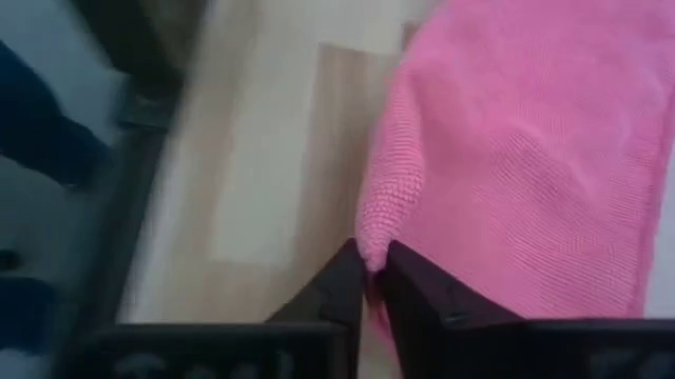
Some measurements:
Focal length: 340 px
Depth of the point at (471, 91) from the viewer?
That's 0.165 m.
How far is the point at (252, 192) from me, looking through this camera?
Maybe 0.140 m.
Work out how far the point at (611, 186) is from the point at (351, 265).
Estimated: 0.153 m.
